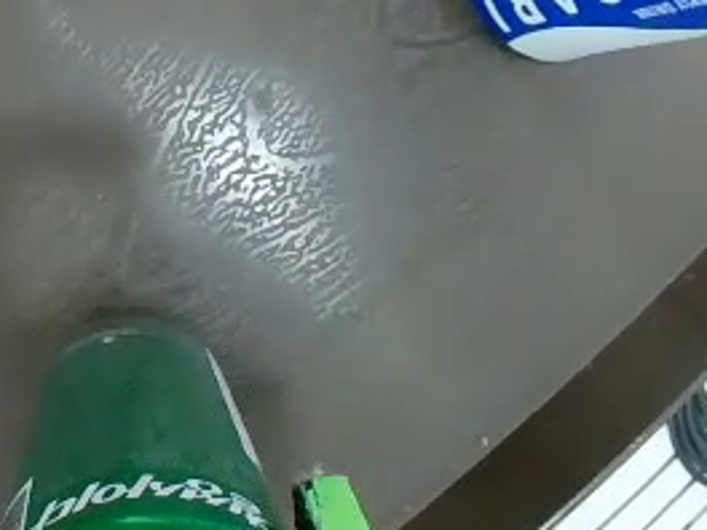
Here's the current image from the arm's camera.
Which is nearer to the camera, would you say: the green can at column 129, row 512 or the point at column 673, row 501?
green can at column 129, row 512
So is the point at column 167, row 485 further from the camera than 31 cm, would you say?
No
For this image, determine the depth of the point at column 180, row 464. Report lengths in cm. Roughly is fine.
15
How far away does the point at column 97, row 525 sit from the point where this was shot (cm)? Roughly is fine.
13
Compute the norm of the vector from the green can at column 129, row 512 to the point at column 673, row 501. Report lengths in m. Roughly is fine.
0.67
